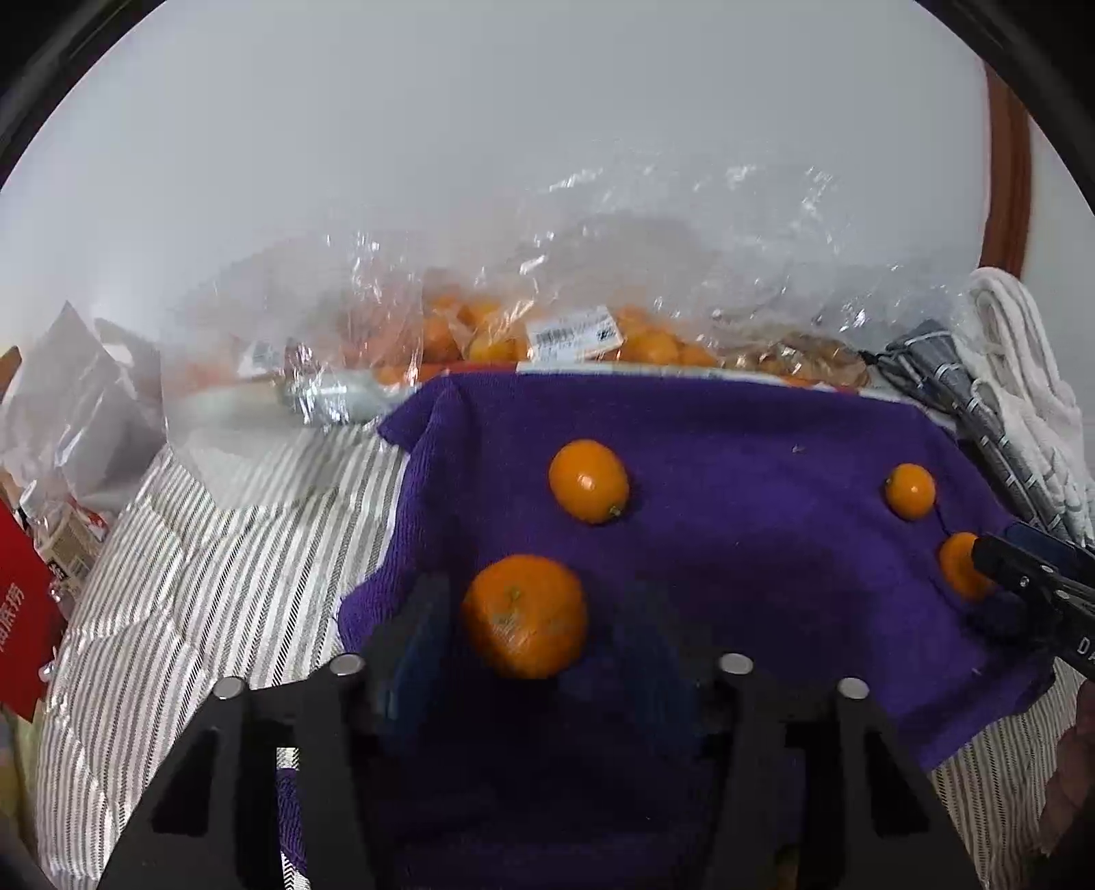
**Would the round orange fruit located at <525, 615> be narrow enough to fit between fingers spread 2.6 centimetres apart?**
no

**State whether the round orange fruit located at <525, 615> lies to the right or left of the purple towel located at <753, 480> as seen in the image.**
left

**Tell me: is the purple towel located at <753, 480> closer to or farther from the camera than the round orange fruit located at <525, 615>?**
farther

